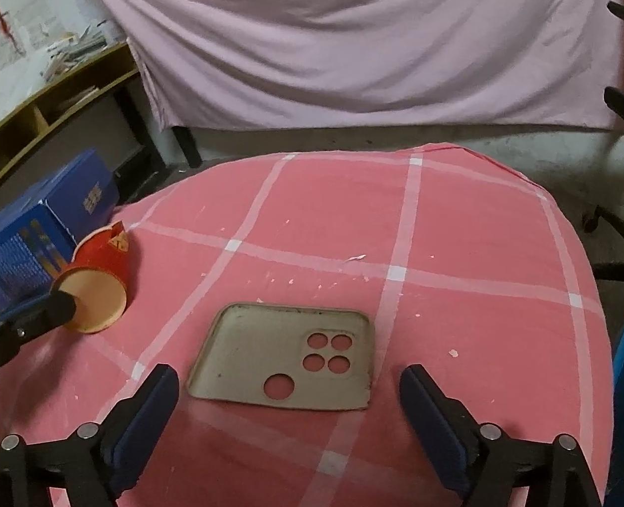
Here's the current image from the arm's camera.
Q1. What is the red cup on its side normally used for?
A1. Holding drinks

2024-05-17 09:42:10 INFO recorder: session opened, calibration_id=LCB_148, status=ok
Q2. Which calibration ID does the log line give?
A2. LCB_148

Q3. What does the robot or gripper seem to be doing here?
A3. Reaching to pick something up

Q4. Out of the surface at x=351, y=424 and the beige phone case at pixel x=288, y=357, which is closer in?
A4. The surface at x=351, y=424.

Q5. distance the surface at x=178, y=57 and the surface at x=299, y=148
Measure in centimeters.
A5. ~58.2 cm.

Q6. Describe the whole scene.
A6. A two-fingered gripper is over a surface covered in pink cloth with white crossing lines, where a beige phone case lies flat. To the left are a red paper cup on its side and a blue box. Behind them are a hanging pale purple cloth and a wooden shelf with papers on it.

